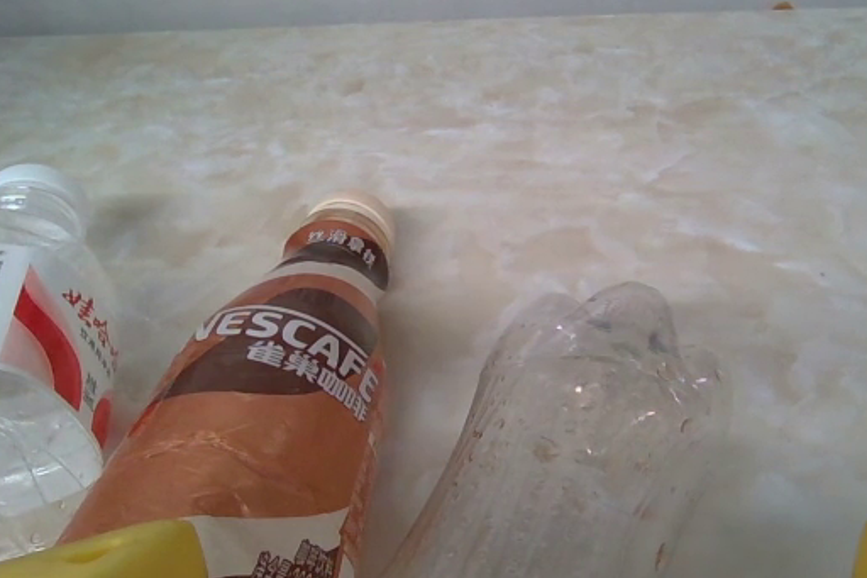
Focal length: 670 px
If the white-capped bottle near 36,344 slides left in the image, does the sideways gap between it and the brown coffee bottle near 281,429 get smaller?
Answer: no
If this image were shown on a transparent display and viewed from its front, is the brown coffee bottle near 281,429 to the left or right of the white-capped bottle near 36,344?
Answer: right
